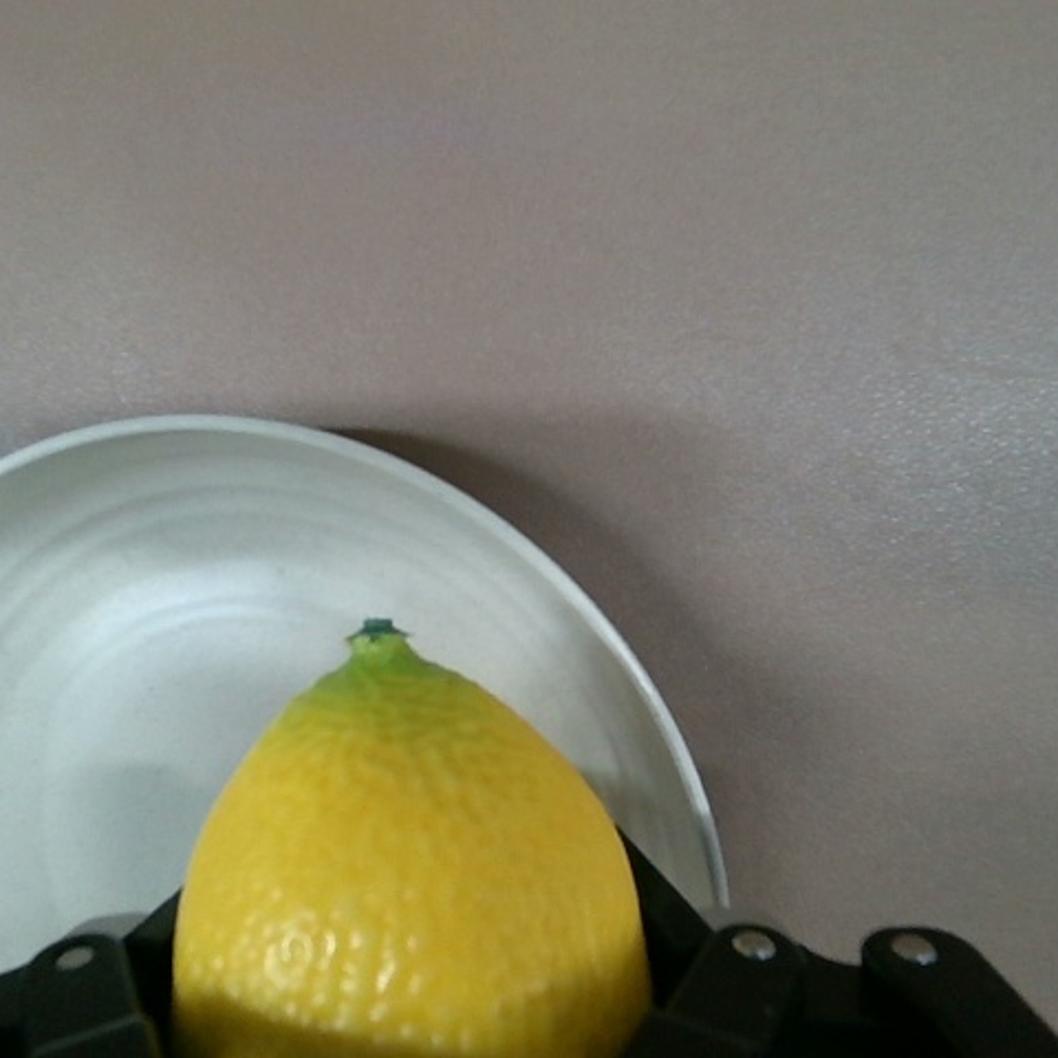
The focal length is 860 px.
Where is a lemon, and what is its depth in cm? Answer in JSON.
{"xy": [408, 891], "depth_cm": 10.2}
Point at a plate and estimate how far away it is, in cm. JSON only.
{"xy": [36, 688], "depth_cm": 19.3}
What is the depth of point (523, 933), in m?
0.103
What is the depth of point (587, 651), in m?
0.170
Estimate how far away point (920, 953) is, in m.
0.104
